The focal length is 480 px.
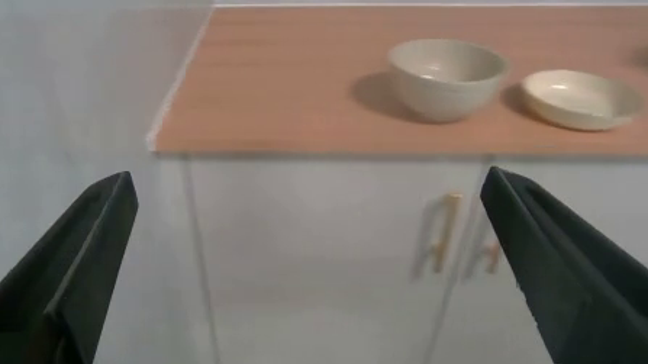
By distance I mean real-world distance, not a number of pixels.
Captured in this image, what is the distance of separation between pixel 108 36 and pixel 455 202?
1.480 ft

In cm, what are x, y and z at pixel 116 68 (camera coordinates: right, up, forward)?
(-20.2, 11.1, 44.8)

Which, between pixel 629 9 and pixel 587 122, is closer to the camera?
pixel 587 122

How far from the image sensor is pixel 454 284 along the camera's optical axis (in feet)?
2.45

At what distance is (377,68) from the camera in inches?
29.07

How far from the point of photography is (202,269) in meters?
0.68

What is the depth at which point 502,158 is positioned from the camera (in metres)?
0.60

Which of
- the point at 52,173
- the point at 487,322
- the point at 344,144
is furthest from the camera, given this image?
the point at 487,322

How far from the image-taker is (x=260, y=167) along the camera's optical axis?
0.58 metres

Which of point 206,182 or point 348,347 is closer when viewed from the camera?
point 206,182

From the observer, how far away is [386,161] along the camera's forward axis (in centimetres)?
58.7

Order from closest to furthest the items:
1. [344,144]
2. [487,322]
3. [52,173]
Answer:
[52,173]
[344,144]
[487,322]

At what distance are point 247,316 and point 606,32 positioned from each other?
821mm

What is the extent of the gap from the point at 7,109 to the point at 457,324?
0.73 m

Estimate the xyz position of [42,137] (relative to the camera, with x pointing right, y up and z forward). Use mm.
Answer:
(-200, 32, 319)

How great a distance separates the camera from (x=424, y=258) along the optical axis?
0.70 metres

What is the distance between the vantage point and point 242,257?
26.49 inches

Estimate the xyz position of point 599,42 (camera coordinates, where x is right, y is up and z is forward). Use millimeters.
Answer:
(473, 240, 875)

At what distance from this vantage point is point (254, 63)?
732 mm

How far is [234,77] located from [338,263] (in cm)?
31.0

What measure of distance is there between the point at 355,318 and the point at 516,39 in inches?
21.97

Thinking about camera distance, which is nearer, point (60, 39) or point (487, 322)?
point (60, 39)

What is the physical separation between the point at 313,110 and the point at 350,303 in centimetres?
32.6
